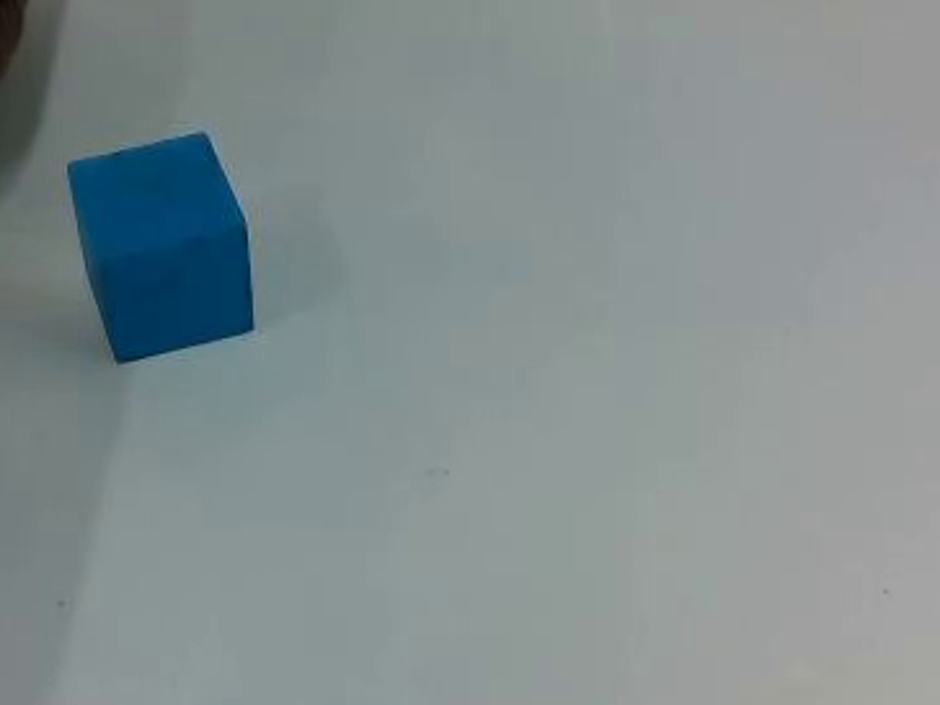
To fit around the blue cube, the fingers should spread 5 cm.
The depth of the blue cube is 50 cm.
